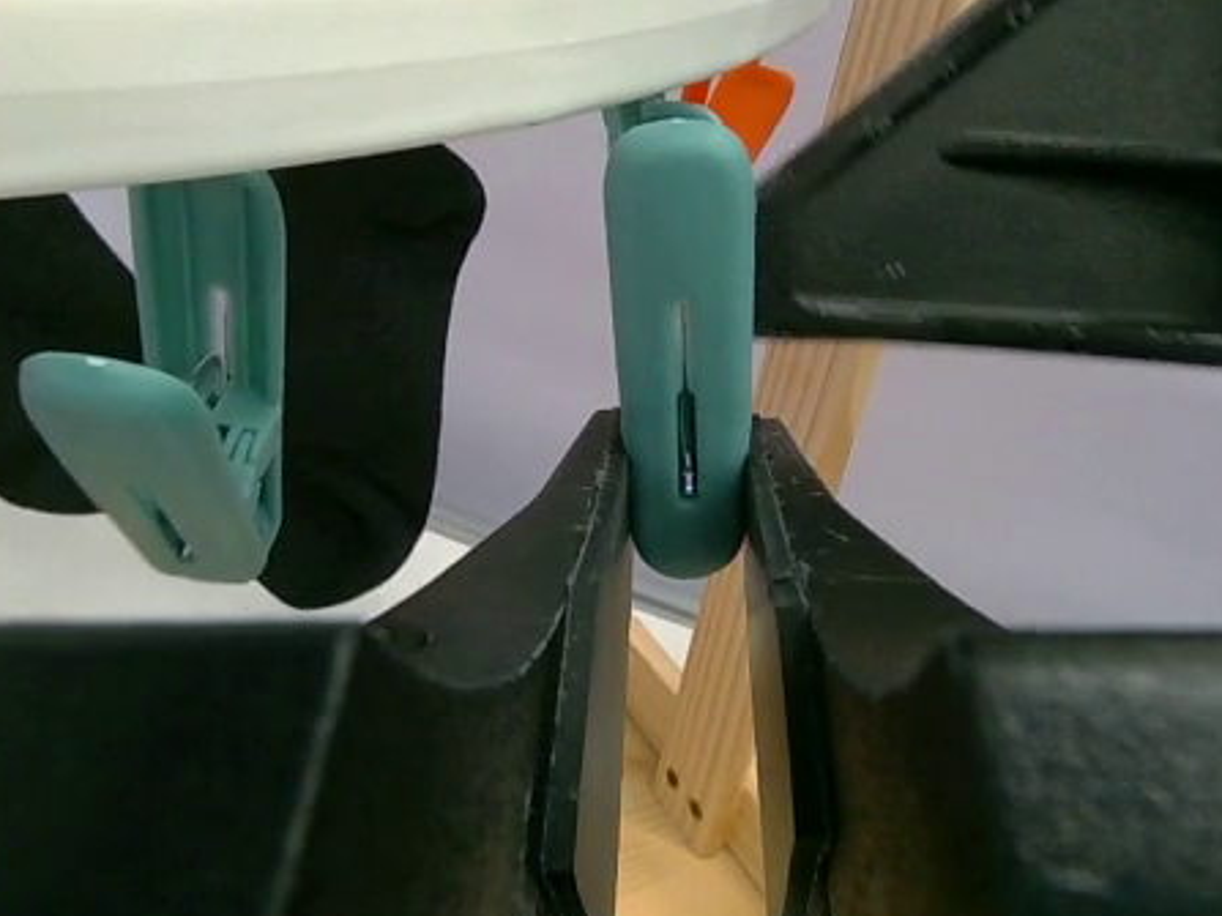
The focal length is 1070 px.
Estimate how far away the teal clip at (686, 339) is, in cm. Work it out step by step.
Actual size ≈ 1.5 cm
Edges: (616, 339), (753, 339)
Size in the image = 753 - 616 = 137 px
Depth = focal length · actual size / size in the image = 1070 · 1.5 / 137 = 11.7 cm
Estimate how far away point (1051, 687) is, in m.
0.034
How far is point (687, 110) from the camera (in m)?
0.115
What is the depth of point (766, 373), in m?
0.441
